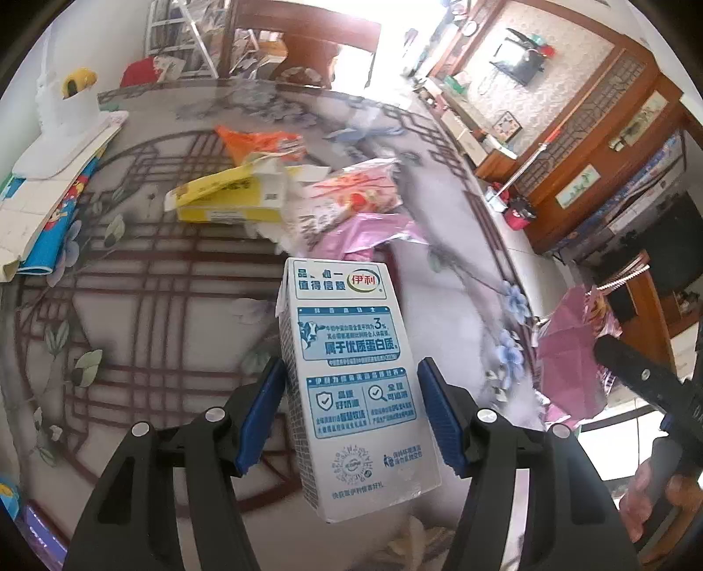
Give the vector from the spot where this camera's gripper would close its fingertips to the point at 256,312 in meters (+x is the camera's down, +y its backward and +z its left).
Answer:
(-0.022, -0.078, 0.076)

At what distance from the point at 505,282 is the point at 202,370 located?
1.244ft

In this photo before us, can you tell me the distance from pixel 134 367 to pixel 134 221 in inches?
5.79

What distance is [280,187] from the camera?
0.550 ft

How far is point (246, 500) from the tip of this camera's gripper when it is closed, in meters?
0.13

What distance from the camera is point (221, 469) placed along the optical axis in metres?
0.05

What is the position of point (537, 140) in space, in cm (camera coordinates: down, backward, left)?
(-138.7, -168.6, -165.9)

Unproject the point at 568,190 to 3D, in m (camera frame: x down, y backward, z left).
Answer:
(-0.875, -1.568, -1.796)

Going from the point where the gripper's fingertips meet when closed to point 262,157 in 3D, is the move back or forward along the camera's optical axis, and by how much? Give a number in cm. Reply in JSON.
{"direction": "forward", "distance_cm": 2.5}

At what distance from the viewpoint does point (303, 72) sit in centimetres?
44.0

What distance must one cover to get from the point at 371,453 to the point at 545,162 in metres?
2.63

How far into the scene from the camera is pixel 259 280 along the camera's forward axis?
0.22 meters

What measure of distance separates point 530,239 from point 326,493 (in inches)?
101.42

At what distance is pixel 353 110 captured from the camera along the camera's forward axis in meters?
0.43

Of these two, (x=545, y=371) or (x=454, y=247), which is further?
(x=454, y=247)

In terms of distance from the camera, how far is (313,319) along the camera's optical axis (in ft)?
0.35

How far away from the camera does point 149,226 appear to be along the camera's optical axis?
20.2 centimetres

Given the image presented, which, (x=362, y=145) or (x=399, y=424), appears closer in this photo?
(x=399, y=424)

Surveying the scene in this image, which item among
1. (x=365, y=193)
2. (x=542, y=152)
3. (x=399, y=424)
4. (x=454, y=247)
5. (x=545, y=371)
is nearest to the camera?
(x=399, y=424)

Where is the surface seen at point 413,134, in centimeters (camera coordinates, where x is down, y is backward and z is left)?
(-32.5, -46.3, -12.4)

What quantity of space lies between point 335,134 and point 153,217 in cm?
28.9

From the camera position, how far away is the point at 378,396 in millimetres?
100

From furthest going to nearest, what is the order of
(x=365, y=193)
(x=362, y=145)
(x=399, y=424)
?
(x=362, y=145) > (x=365, y=193) > (x=399, y=424)

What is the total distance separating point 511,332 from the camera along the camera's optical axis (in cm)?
30.3

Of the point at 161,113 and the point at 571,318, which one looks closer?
the point at 571,318

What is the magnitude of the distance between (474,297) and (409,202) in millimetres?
150

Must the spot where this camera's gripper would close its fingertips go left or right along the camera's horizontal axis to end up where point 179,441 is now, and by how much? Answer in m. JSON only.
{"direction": "left", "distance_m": 0.052}
